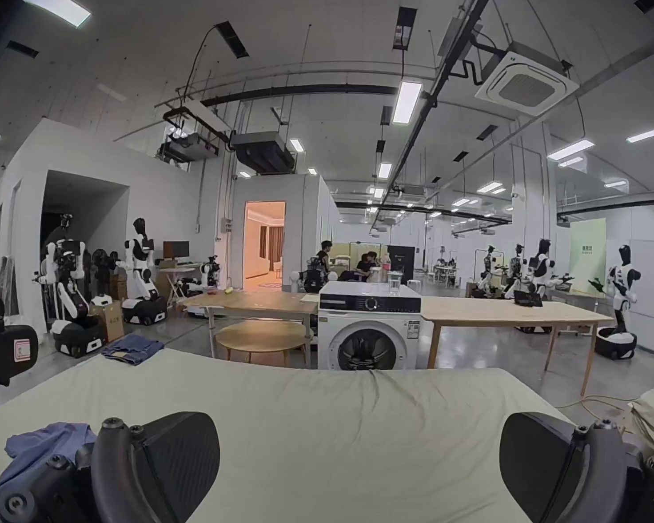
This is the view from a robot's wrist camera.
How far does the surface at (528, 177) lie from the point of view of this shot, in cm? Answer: I'd estimate 488.2 cm.
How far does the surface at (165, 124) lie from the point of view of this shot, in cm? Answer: I'd estimate 473.3 cm.
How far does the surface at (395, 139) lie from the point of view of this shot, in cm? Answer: I'd estimate 776.2 cm.
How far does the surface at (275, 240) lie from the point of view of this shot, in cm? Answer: I'd estimate 714.8 cm.
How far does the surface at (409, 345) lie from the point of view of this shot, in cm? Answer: I'd estimate 133.9 cm.
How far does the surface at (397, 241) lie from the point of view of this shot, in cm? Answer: I'd estimate 772.1 cm.
